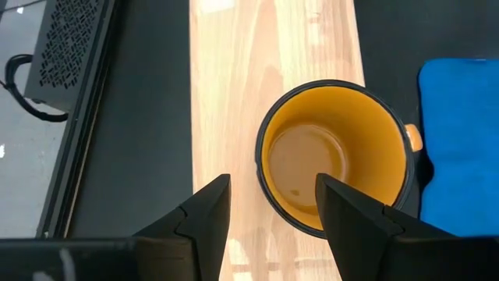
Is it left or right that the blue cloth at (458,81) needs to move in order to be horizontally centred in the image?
left
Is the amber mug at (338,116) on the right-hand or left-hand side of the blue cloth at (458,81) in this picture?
left
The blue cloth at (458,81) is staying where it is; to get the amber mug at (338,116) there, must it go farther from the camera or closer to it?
farther
